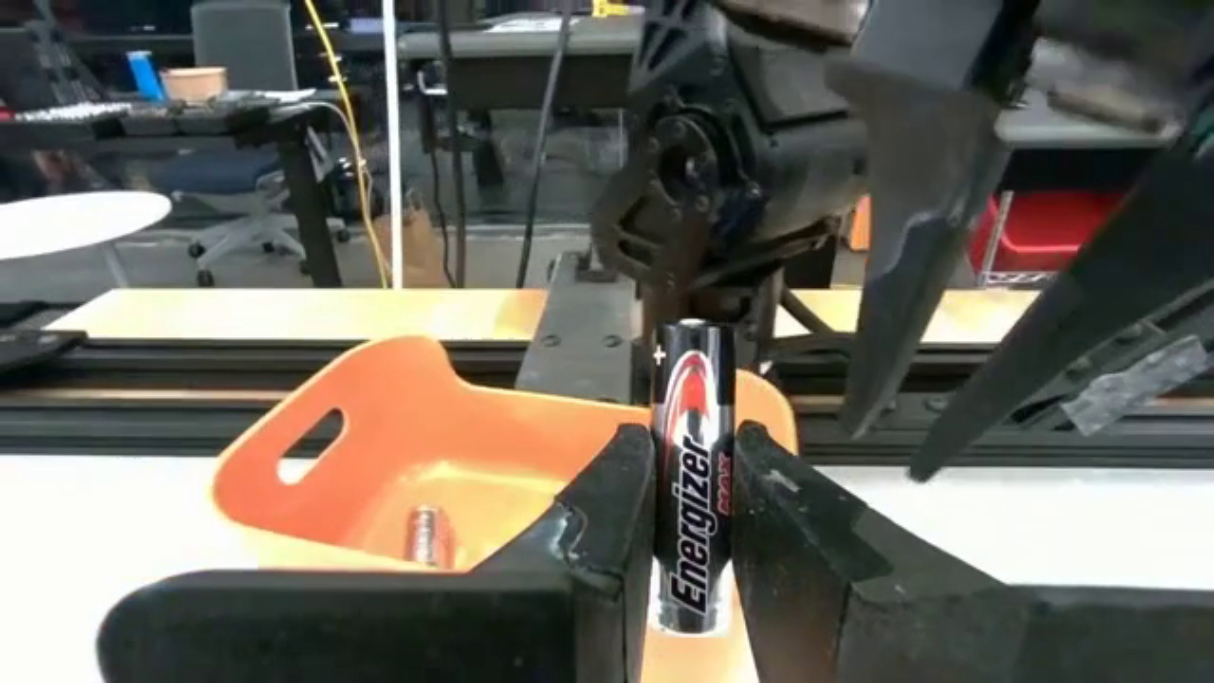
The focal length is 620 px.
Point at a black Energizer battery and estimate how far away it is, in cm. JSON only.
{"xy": [687, 408], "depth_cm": 9.8}
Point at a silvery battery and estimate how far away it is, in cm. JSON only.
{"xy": [422, 534], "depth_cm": 20.5}
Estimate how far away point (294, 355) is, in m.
0.313
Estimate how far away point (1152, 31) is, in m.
0.097
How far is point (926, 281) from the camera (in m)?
0.123
